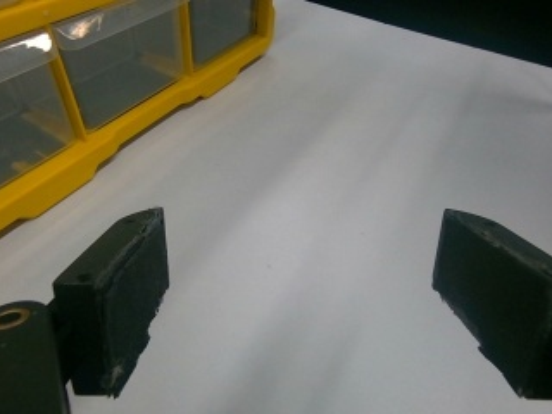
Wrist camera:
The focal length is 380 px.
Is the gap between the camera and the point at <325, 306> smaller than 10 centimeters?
Nope
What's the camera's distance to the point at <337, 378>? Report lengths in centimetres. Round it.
The distance from the camera to the point at <337, 378> is 20 centimeters.
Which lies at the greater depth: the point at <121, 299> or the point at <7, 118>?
When the point at <121, 299> and the point at <7, 118> are compared by camera distance, the farther is the point at <7, 118>.
